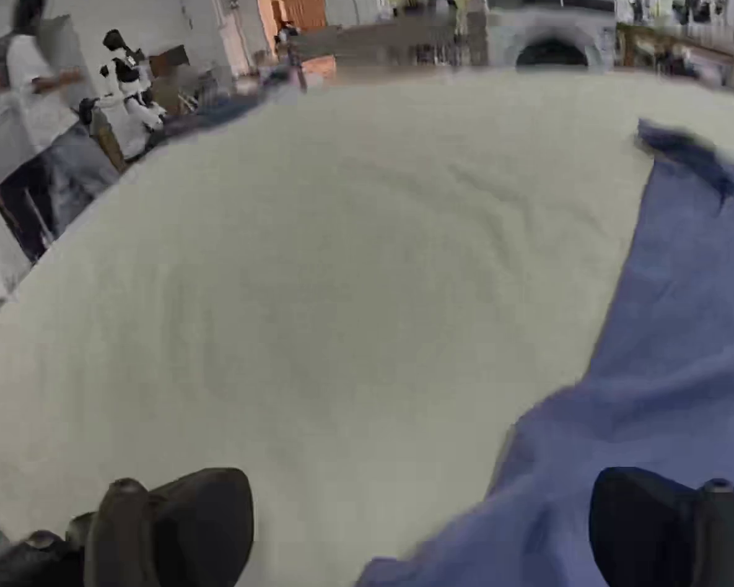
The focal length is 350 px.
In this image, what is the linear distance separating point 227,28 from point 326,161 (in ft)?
20.067

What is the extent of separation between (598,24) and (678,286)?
155.9cm

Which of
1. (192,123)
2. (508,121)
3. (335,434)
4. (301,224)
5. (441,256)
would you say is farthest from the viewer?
(192,123)

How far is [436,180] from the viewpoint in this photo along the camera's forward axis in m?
0.337

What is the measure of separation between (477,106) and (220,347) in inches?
21.07

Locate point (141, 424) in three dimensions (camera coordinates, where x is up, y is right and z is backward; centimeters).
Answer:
(-8.5, -15.5, -19.9)

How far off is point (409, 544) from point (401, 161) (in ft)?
1.207

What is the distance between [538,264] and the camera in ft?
0.739

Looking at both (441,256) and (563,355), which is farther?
(441,256)

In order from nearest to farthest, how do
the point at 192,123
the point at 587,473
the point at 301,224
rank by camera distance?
the point at 587,473
the point at 301,224
the point at 192,123

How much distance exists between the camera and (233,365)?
0.221 metres

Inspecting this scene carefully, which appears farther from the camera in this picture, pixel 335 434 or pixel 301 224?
pixel 301 224

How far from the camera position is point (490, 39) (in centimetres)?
113.6

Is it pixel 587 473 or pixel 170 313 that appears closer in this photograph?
pixel 587 473

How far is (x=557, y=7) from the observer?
96.6 centimetres

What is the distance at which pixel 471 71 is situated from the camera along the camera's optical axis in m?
0.815

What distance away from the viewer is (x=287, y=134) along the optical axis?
1.889 feet

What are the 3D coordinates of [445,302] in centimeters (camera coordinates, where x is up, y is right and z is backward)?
(-0.6, 4.9, -21.9)

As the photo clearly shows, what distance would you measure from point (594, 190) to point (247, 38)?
670.8 cm

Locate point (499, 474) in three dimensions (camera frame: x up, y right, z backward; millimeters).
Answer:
(-83, 58, -139)

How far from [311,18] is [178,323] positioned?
21.433 feet

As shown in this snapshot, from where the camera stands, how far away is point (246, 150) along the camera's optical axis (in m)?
0.557

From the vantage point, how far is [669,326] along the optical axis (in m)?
0.159
